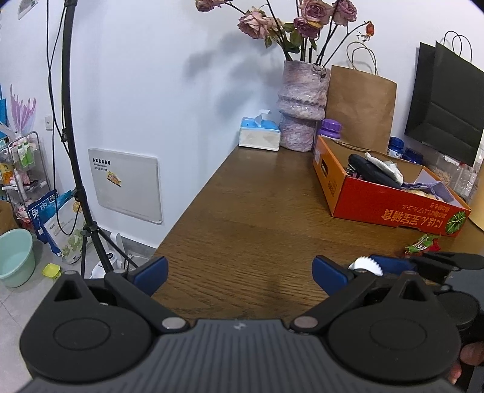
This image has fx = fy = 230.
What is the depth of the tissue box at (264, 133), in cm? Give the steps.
True size ≈ 10.1 cm
Edge pixels: (239, 130), (280, 136)
Size in the image = √((280 - 239)² + (136 - 130)²) = 41 px
Depth = focal length · true size / size in the image = 230 · 10.1 / 41 = 56.7 cm
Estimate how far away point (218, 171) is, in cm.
42.5
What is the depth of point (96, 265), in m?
0.971
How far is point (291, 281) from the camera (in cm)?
22.2
